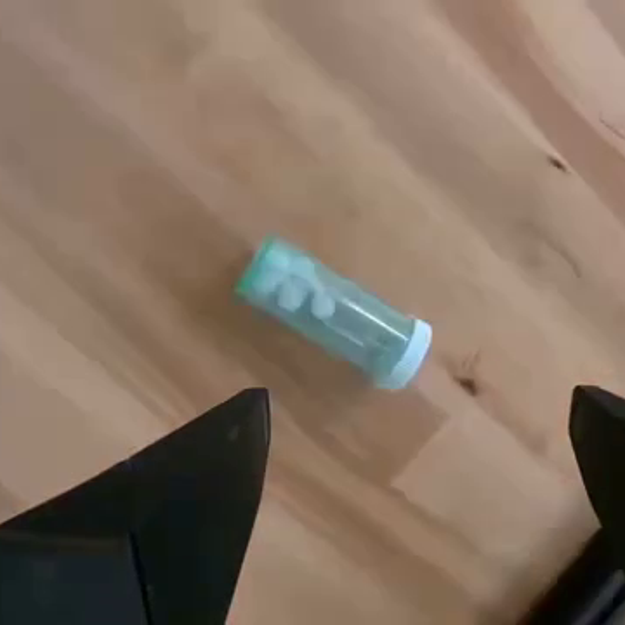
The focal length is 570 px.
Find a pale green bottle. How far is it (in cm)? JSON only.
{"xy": [332, 313], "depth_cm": 17.7}
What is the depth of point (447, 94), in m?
0.194
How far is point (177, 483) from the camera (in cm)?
6.8
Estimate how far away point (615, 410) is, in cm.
9.2
